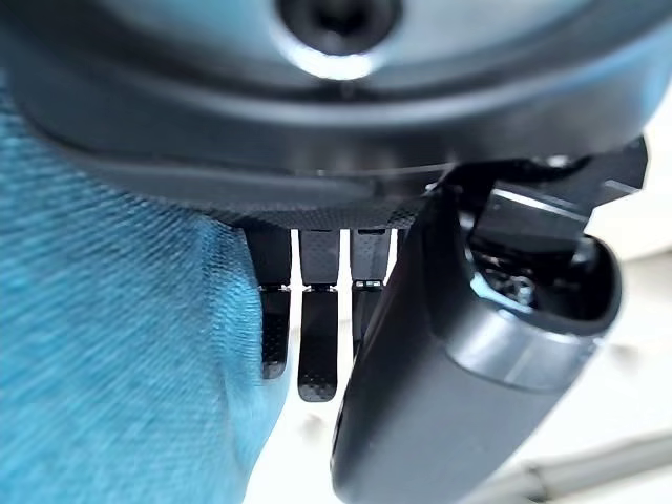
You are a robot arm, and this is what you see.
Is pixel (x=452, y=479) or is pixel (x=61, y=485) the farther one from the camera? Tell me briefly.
Comparing pixel (x=61, y=485) and pixel (x=452, y=479), the more distant object is pixel (x=452, y=479).

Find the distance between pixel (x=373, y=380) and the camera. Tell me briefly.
The distance between the lens and pixel (x=373, y=380) is 6.6 cm.

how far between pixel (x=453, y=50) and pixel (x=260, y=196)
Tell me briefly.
The straight-line distance between pixel (x=453, y=50) and pixel (x=260, y=196) is 4.1 cm.

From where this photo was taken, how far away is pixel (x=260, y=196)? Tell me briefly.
Along the camera's viewing axis, pixel (x=260, y=196) is 6.3 cm out.

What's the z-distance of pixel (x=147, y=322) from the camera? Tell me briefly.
The range from the camera to pixel (x=147, y=322) is 6.2 cm.

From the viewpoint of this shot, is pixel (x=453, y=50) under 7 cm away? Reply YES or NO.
YES.

